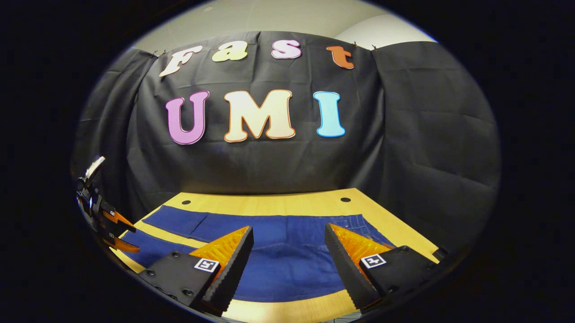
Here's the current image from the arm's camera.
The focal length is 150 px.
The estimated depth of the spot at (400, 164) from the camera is 0.770 meters.
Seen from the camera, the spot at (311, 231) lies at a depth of 0.442 meters.
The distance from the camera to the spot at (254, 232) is 0.435 meters.
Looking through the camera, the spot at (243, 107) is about 0.672 meters away.
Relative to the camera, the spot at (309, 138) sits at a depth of 0.783 meters.
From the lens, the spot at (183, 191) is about 0.714 meters away.
